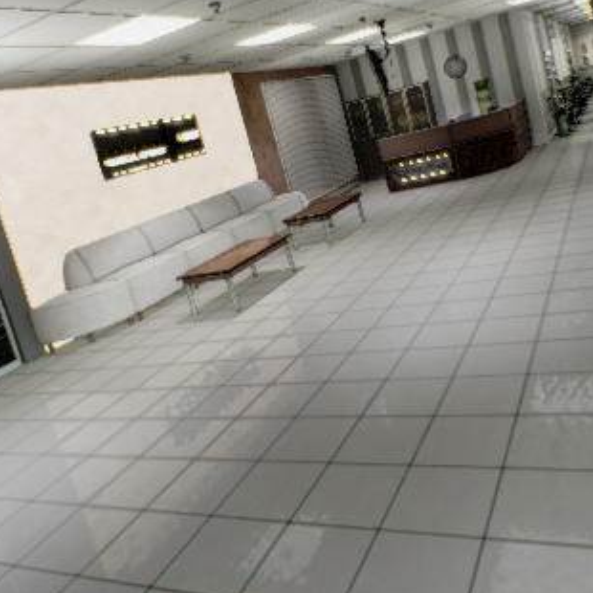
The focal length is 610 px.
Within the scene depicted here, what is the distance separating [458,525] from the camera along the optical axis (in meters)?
2.93

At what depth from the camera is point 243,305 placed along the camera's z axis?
761 cm

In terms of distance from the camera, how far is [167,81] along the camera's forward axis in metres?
10.2

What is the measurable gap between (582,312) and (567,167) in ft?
22.6

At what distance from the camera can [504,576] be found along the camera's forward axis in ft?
8.48

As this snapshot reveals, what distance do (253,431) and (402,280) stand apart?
3.00 meters

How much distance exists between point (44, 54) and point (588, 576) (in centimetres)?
631

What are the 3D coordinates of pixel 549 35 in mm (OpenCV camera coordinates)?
(8482, -8749, 18947)

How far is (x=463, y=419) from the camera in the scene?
12.3 ft

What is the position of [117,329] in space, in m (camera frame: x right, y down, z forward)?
(-2.28, 0.36, 8.15)

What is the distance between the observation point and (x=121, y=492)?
413cm

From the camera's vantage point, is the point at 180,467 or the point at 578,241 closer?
the point at 180,467

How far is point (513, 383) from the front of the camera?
3.97 meters

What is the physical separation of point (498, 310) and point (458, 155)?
7723 mm

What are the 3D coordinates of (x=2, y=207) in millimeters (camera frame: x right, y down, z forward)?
(-3568, -1144, 7574)

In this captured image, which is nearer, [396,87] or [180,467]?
[180,467]

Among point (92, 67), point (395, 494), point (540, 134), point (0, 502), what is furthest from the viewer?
point (540, 134)

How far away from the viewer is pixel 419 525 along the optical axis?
3.01m

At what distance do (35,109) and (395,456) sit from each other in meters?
6.85

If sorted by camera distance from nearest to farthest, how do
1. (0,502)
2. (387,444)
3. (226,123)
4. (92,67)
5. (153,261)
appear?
(387,444) → (0,502) → (92,67) → (153,261) → (226,123)

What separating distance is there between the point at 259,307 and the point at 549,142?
406 inches

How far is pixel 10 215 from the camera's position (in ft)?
25.1

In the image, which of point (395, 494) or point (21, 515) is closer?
point (395, 494)
